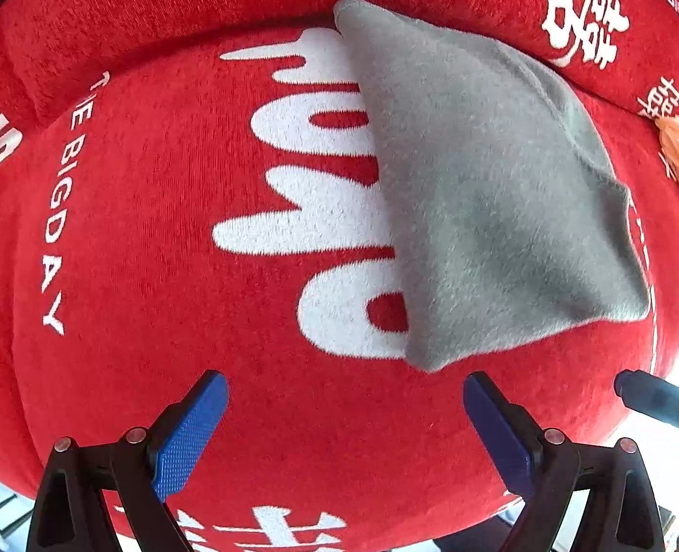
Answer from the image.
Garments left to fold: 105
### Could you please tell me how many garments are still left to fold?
There are 105 garments left to fold.

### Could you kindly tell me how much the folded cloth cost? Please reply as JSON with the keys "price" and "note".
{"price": null, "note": "The price cannot be told from the photo."}

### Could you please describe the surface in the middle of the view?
It is a soft-looking red fabric surface with white lettering on it.

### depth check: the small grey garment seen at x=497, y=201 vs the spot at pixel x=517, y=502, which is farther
The spot at pixel x=517, y=502

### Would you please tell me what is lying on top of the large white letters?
A folded grey cloth

